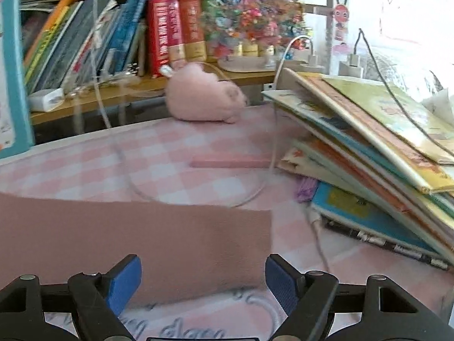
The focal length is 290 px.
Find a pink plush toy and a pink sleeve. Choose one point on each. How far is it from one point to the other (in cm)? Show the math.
Pink plush toy: pixel (203, 96), depth ≈ 37.1 cm
Pink sleeve: pixel (103, 239), depth ≈ 22.8 cm
Gap in the image plane ≈ 18.6 cm
Depth gap = 37.1 - 22.8 = 14.3 cm
Straight-line distance = √(gap in the image plane² + depth gap²) = √(18.6² + 14.3²) = 23.5 cm
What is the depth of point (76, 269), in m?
0.20
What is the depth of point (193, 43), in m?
0.51
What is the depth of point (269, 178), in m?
0.28
